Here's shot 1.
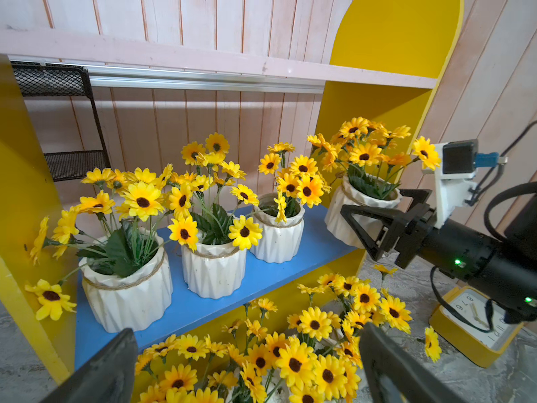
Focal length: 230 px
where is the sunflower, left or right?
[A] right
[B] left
[B]

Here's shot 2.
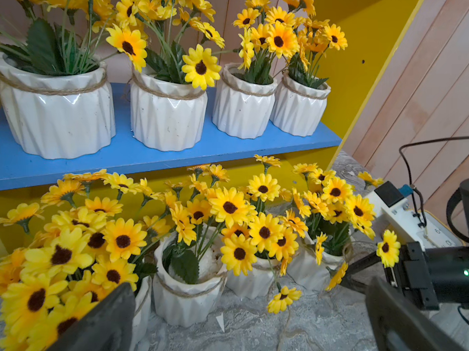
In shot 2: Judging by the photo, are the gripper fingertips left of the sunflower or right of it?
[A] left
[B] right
[A]

